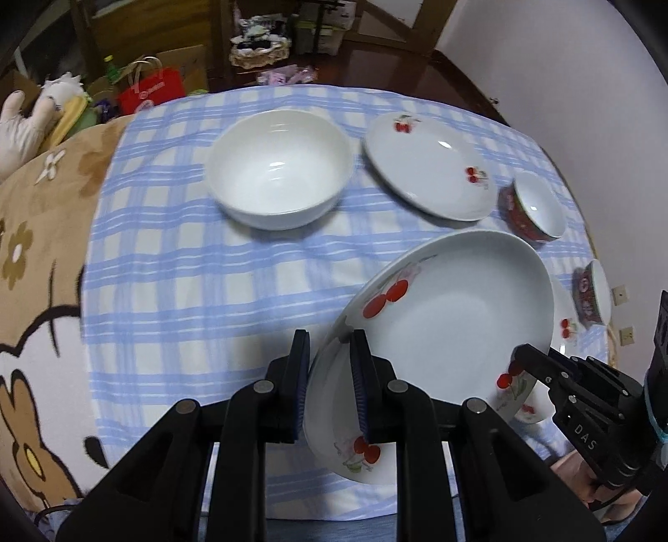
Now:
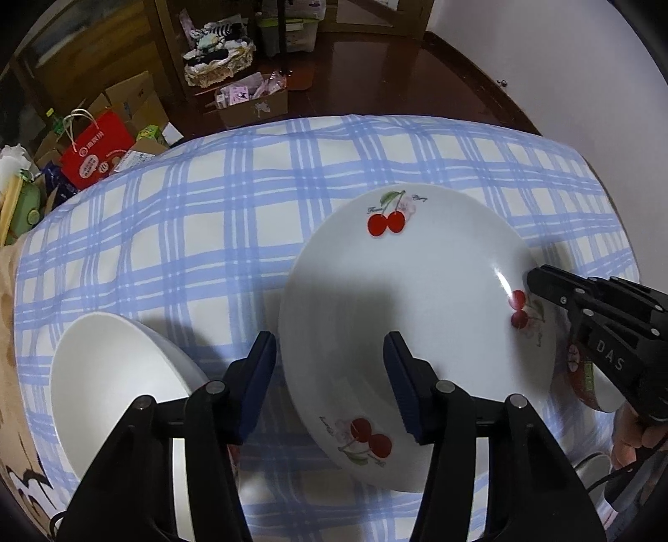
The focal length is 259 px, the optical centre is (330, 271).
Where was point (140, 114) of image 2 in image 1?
[191, 79]
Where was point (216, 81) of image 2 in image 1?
[258, 66]
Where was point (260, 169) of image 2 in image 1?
[344, 99]
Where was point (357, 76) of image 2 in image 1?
[371, 81]
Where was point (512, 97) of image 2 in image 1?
[501, 113]
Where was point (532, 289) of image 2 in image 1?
moved
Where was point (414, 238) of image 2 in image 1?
[415, 135]
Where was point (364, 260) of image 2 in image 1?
[394, 136]
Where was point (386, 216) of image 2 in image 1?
[403, 123]
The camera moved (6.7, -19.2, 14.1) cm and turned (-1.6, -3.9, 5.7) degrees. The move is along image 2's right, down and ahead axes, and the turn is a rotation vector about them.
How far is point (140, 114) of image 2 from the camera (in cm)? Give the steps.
Match in image 1: (191, 79)
Lens distortion: too large to triangulate
Estimated depth ≈ 56.1 cm
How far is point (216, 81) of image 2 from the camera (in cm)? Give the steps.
Match in image 1: (258, 66)
Lens distortion: too large to triangulate
Estimated depth ≈ 67.7 cm
